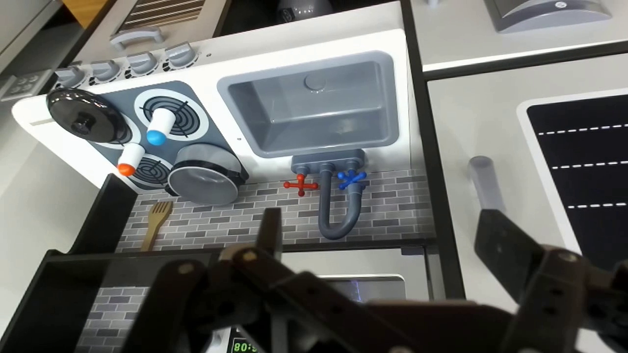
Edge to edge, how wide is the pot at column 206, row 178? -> about 11.5 centimetres
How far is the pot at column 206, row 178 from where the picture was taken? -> about 65.0 centimetres
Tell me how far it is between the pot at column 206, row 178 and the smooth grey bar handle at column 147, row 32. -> about 27.0 centimetres
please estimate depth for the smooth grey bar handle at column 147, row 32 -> about 62.3 centimetres
